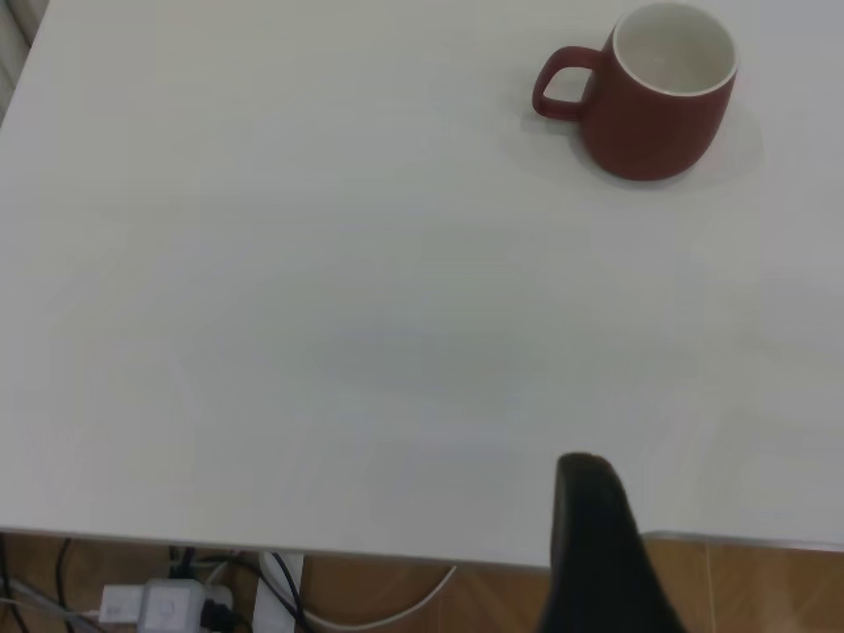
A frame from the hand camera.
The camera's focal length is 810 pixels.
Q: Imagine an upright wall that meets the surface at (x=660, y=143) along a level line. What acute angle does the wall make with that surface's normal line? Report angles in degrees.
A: 89
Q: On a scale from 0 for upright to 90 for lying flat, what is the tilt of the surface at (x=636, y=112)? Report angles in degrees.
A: 0
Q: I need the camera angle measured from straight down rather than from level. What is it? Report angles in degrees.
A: 26
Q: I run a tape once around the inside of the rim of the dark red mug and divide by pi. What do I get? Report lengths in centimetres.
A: 7.0
